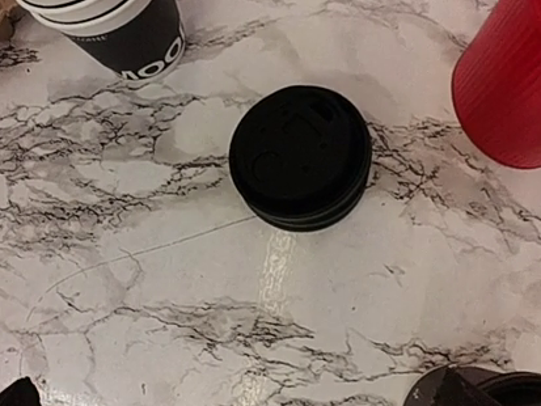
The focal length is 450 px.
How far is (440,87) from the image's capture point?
30.5 cm

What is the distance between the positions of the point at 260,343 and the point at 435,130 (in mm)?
187

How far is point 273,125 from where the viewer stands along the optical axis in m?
0.271

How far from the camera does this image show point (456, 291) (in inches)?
11.10

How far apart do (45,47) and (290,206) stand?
25.2 centimetres

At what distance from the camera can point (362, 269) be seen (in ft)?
0.948

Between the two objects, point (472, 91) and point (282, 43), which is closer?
point (472, 91)

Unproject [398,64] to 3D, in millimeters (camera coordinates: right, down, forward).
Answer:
(94, -99, 309)

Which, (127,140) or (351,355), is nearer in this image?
(351,355)

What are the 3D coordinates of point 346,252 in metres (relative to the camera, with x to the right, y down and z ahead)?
(0.050, 0.032, 0.291)

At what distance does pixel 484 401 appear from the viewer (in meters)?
0.081

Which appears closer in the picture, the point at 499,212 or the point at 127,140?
the point at 499,212

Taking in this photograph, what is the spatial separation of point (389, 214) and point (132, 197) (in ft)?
0.578

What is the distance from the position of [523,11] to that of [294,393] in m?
0.260

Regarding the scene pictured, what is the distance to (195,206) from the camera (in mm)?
303

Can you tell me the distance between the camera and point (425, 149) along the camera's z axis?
0.298 m

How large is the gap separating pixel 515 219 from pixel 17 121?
388mm

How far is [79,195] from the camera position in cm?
31.0

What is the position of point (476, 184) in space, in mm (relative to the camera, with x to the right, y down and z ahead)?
(143, -12, 292)

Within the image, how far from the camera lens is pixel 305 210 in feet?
0.846

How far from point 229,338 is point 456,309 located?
0.152 m
